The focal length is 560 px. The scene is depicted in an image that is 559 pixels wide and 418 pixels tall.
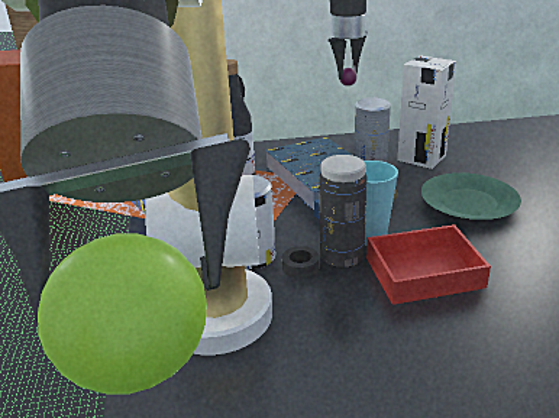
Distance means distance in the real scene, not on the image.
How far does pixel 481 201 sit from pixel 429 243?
18.3cm

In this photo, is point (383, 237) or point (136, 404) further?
point (383, 237)

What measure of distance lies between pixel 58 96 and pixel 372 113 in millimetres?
823

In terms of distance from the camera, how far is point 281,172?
3.407ft

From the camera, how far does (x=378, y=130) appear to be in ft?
3.407

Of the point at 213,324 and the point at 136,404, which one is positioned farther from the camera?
the point at 213,324

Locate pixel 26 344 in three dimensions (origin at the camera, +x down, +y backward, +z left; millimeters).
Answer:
(372, -1612, 685)

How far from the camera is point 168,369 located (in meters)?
0.230

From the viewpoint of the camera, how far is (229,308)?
66.8 cm

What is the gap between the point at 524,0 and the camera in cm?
150.0

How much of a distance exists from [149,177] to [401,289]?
1.594ft

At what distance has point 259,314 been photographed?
2.202 feet

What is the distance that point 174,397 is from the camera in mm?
614

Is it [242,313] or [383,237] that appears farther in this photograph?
[383,237]

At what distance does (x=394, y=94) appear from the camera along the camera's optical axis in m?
1.580

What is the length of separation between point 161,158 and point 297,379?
0.415 meters

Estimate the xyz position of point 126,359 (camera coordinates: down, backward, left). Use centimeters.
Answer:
(5.6, -21.7, 5.7)
